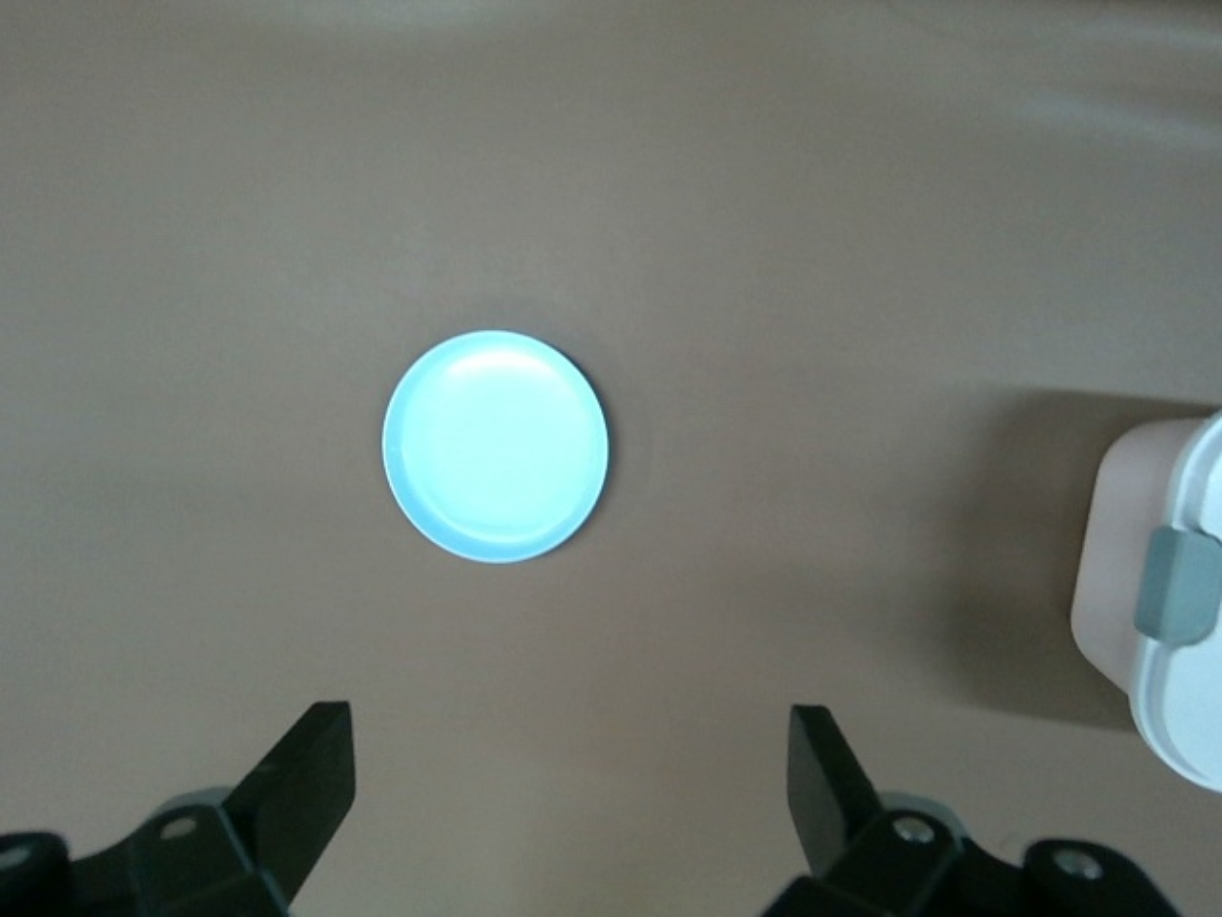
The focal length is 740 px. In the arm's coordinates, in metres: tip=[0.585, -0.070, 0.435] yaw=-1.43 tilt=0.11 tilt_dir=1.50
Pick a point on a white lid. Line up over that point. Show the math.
White lid: at (1177, 667)
Spot straight below the gripper: (662, 507)
Offset right in the image ≈ 0.302 m
Offset up in the image ≈ -0.078 m
Image right, in the arm's axes = (cos(yaw), sin(yaw)) = (cos(-1.43), sin(-1.43)) = (0.140, -0.990)
Image up, in the arm's axes = (-sin(yaw), cos(yaw)) = (0.990, 0.140)
Move = offset right · image right + offset up · image up = 0.302 · (0.140, -0.990) + (-0.078) · (0.990, 0.140) = (-0.035, -0.310) m
Goal = tip + move = (0.585, -0.070) + (-0.035, -0.310) = (0.550, -0.380) m
Distance to move = √((-0.035)² + (-0.310)²) = 0.312 m
Lined up before the move (within 0.02 m)? 0.312 ≥ 0.02, so no
